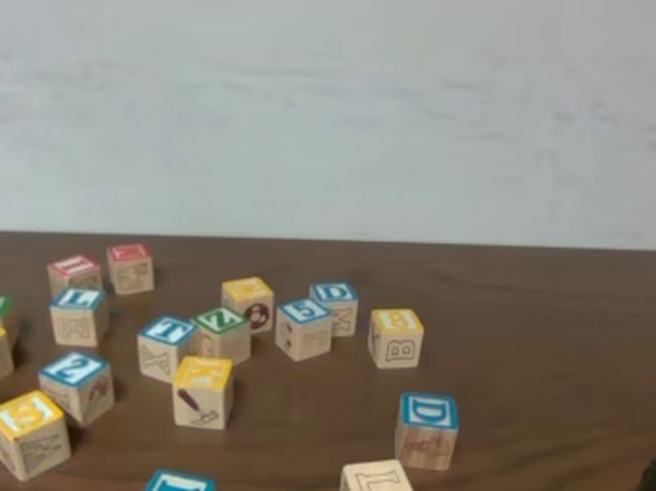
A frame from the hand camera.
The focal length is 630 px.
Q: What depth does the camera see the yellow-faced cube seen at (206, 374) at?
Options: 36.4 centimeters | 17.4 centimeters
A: 36.4 centimeters
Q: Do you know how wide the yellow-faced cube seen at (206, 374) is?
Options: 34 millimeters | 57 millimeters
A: 34 millimeters
